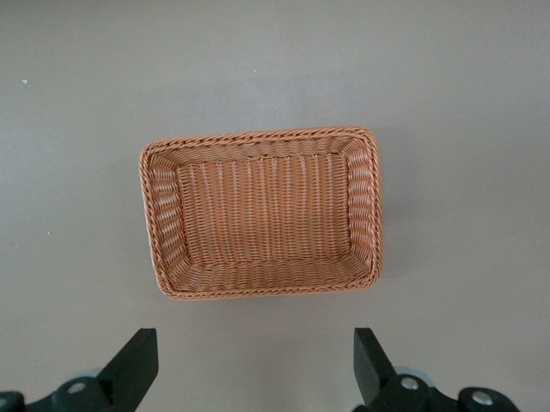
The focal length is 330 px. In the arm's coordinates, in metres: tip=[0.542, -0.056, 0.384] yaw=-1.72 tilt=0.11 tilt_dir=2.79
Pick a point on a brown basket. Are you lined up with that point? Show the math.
Brown basket: pixel (258, 136)
Spot straight below the gripper: (276, 201)
Offset right in the image ~ -0.024 m
Offset up in the image ~ 0.104 m
Image right, in the arm's axes = (cos(yaw), sin(yaw)) = (cos(-1.72), sin(-1.72)) = (-0.149, -0.989)
Image up, in the arm's axes = (-sin(yaw), cos(yaw)) = (0.989, -0.149)
Move = offset right * image right + offset up * image up = -0.024 * (-0.149, -0.989) + 0.104 * (0.989, -0.149) = (0.106, 0.008) m
Goal = tip + move = (0.542, -0.056) + (0.106, 0.008) = (0.648, -0.048) m
Distance to move = sqrt(0.106**2 + 0.008**2) = 0.106 m
Lined up (within 0.02 m)? 0.106 >= 0.02, so no
